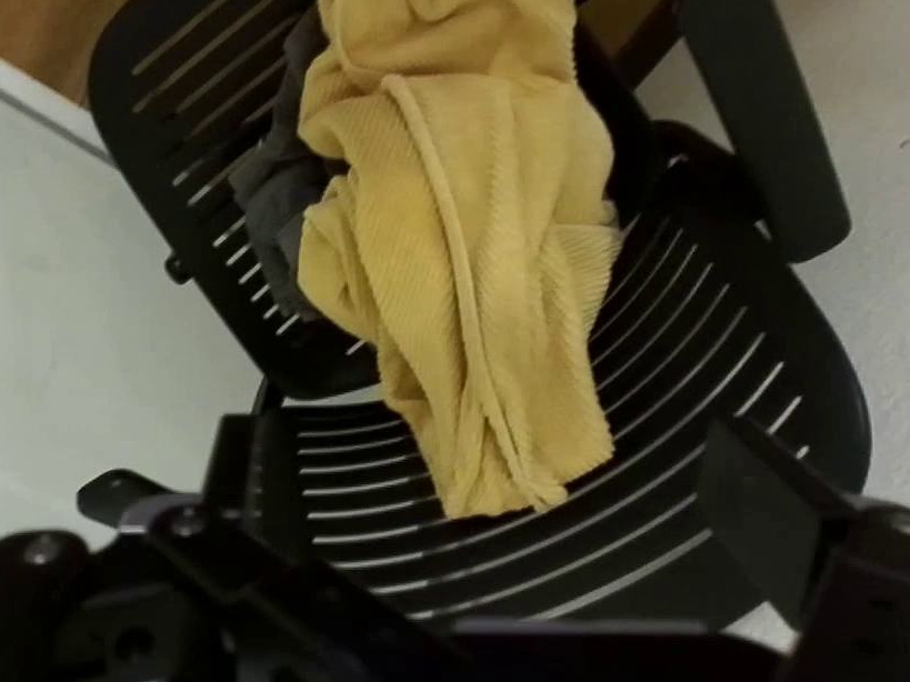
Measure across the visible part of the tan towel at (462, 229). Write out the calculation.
Real size ~ 27.6 cm
Endpoints: (302, 229), (616, 229)
Apparent size = 616 - 302 = 314 px
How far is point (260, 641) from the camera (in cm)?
9.3
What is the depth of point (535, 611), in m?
0.66
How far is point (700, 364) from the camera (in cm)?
64.0
